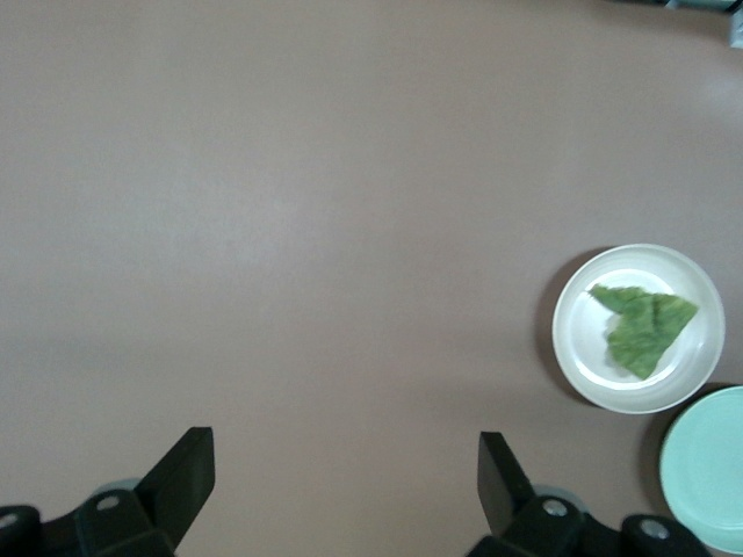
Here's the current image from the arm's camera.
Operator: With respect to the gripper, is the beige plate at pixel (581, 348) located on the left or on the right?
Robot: right
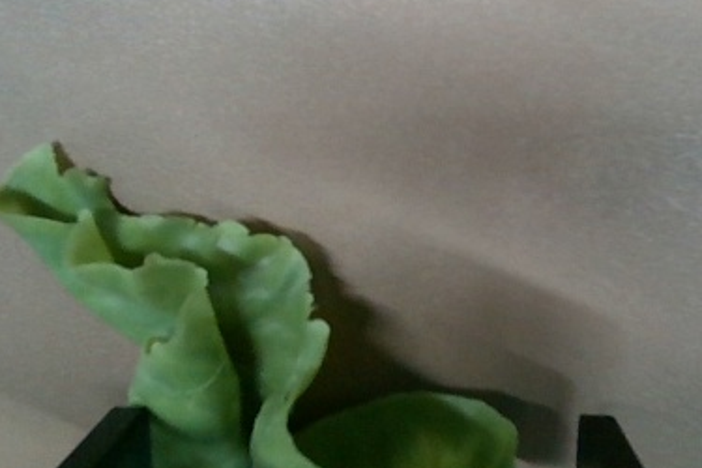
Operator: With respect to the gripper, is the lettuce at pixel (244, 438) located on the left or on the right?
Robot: left
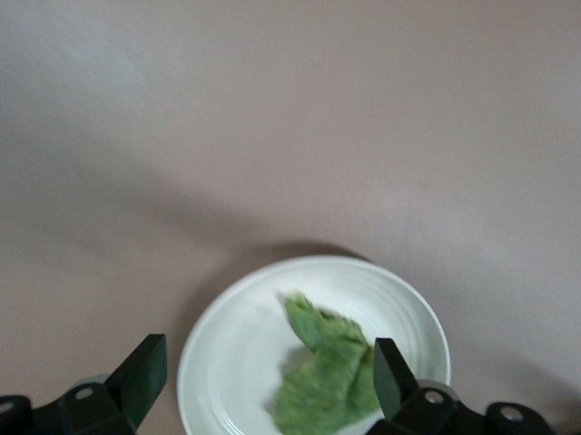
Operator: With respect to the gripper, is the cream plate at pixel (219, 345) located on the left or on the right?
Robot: left
